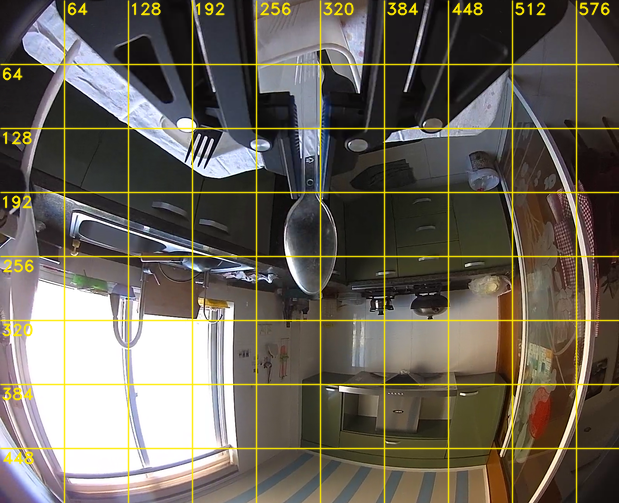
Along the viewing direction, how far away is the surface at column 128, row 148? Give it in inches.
19.3 inches

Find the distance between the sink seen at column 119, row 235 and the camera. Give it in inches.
30.4 inches

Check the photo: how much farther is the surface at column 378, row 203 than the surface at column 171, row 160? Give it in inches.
46.7 inches

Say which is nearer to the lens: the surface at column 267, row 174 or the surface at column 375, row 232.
the surface at column 267, row 174

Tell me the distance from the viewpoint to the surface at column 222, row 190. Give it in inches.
32.8 inches

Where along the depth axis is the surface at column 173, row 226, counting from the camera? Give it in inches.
24.9 inches

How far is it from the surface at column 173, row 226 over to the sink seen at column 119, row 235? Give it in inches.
16.8 inches

